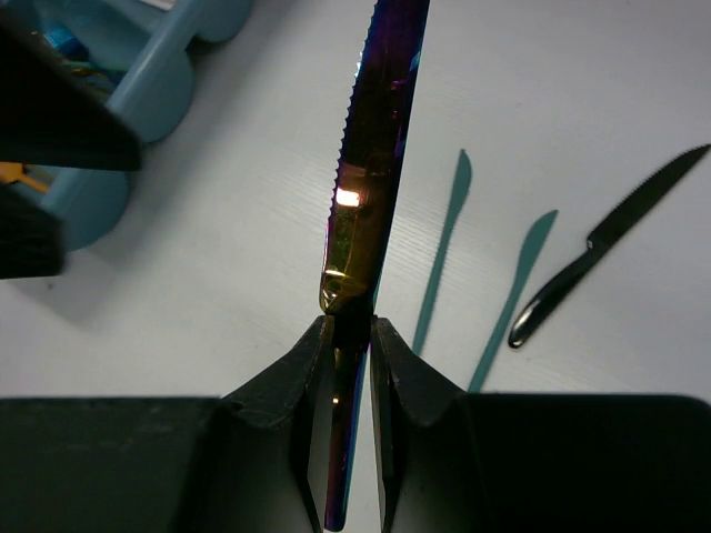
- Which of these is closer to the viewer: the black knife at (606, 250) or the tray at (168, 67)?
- The black knife
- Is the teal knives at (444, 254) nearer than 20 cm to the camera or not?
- No
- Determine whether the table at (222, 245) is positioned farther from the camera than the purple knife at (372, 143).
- Yes
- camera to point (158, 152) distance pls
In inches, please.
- 17.3 in
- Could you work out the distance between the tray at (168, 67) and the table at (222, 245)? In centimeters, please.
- 16.0 cm
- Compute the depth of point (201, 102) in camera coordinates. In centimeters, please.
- 44.3 cm
